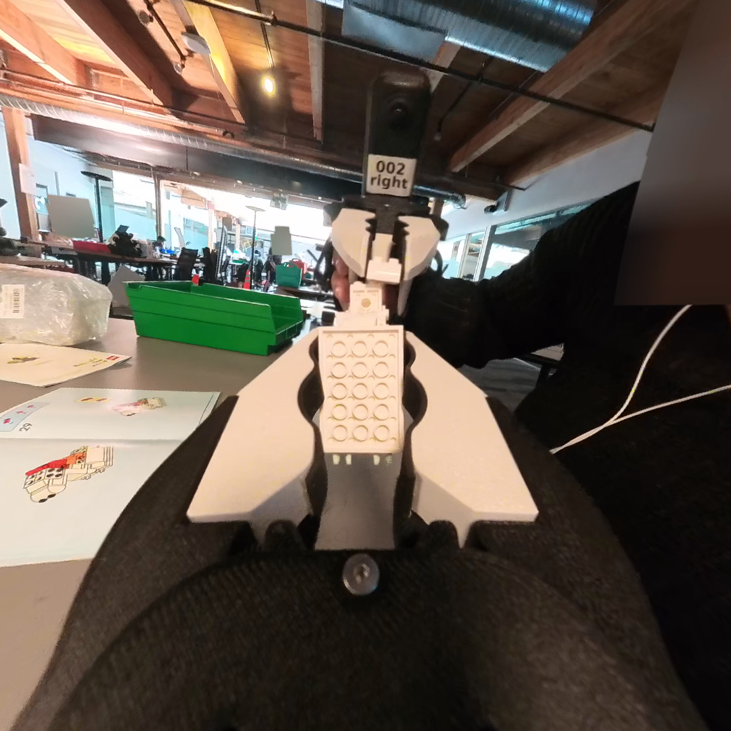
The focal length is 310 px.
Q: The spot at pixel 233,329 vs the spot at pixel 358,538: is the first one nearer the camera? (Y/N)
A: N.
Q: What distance is the spot at pixel 474,487 from the camera at, in millimetres?
A: The distance from the camera to the spot at pixel 474,487 is 68mm.
Q: Please tell me the depth of the spot at pixel 158,86 as seen from the camera. [millimetres]
A: The spot at pixel 158,86 has a depth from the camera of 4591mm.
Q: Please tell me the depth of the spot at pixel 74,314 as seen from the camera. [millimetres]
A: The spot at pixel 74,314 lies at roughly 464mm from the camera.
